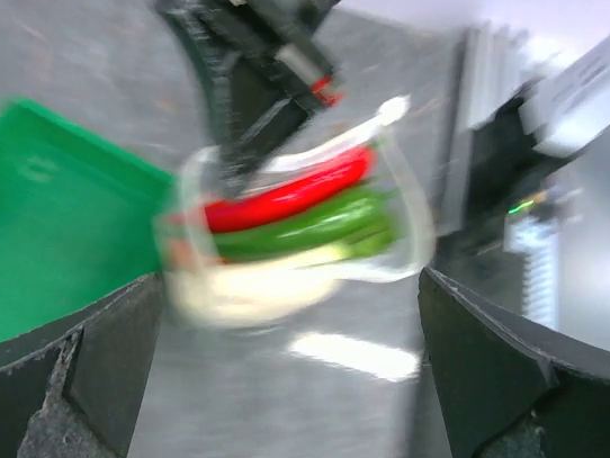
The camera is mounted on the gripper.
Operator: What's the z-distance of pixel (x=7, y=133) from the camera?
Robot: Roughly 18.7 inches
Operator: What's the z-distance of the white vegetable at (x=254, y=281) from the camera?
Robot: Roughly 11.6 inches
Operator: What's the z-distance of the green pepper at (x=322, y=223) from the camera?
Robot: Roughly 11.9 inches
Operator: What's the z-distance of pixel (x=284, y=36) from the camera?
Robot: Roughly 8.6 inches
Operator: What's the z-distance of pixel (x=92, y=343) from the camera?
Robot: Roughly 3.8 inches
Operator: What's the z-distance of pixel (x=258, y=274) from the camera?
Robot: Roughly 11.7 inches
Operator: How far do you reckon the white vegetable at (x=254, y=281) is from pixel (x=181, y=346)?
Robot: Roughly 7.9 inches
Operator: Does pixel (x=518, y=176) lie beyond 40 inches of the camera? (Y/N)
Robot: N
